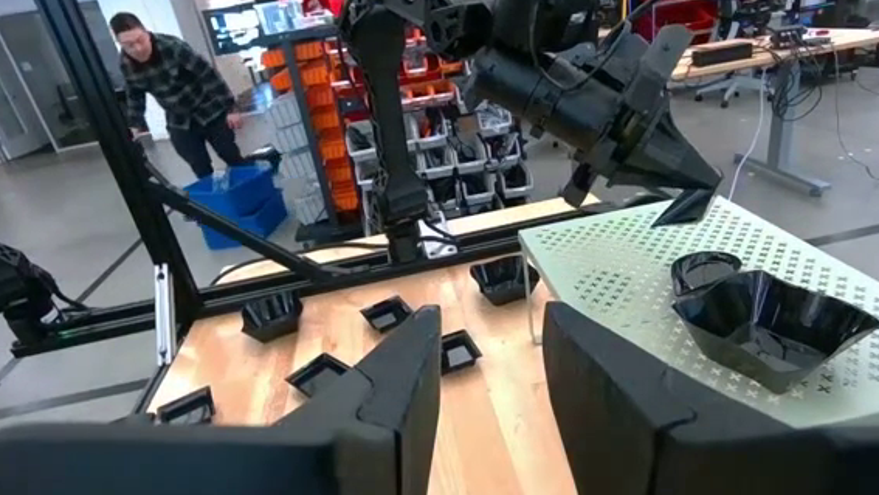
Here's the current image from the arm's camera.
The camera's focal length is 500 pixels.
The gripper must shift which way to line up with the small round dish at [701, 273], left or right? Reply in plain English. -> Relative to the gripper, the small round dish at [701, 273] is on the right.
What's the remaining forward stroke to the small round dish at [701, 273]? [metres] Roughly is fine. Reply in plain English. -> In the gripper's forward direction, the gap from the tips to the small round dish at [701, 273] measures 0.27 m.
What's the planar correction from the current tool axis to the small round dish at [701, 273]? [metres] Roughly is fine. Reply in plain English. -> The alignment correction needed for the small round dish at [701, 273] in the gripper's frame is 0.20 m to the right and 0.11 m down.
